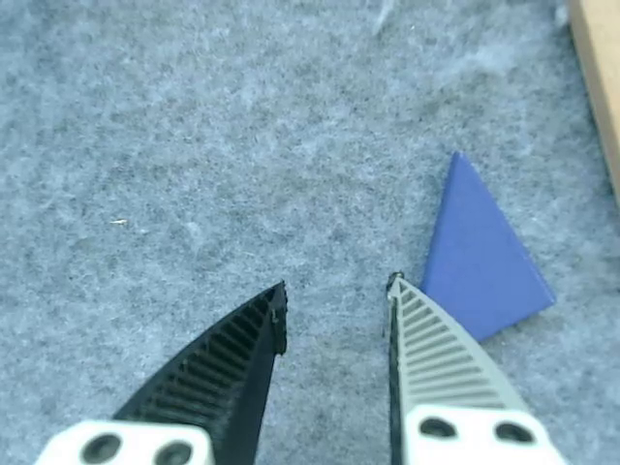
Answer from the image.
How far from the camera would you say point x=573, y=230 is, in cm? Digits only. 11.9
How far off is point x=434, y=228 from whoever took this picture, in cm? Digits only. 11.9
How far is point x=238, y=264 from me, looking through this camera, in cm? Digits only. 13.6
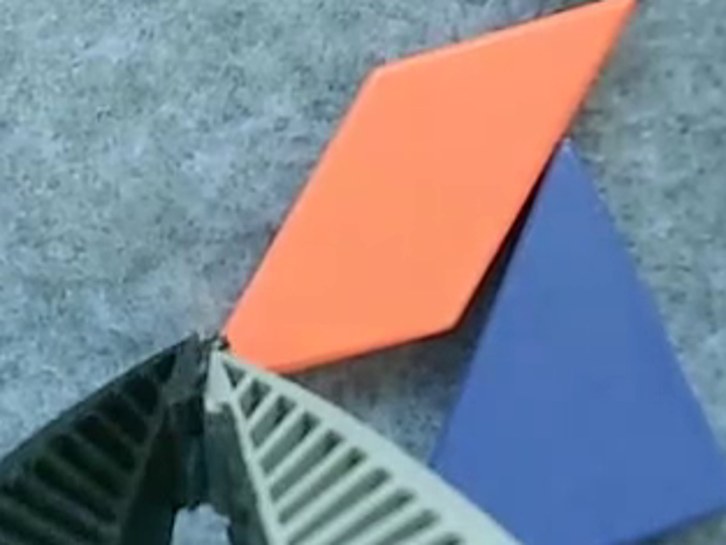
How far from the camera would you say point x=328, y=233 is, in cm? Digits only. 13.3
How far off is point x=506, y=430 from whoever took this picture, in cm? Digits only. 13.0
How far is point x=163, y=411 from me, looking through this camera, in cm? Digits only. 11.4
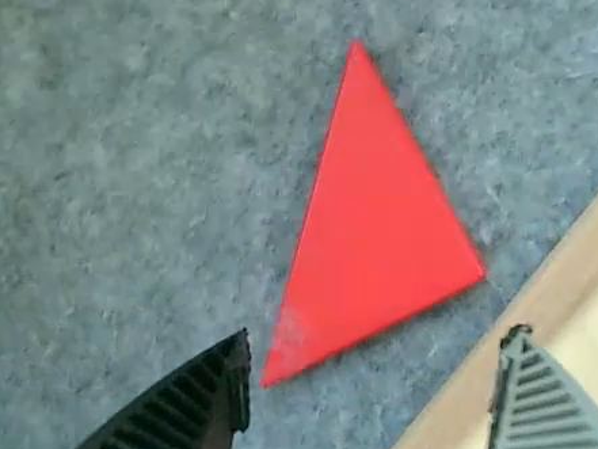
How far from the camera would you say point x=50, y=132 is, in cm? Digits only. 19.3
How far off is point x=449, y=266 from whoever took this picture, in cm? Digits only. 15.4
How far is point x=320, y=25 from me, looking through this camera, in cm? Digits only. 16.9
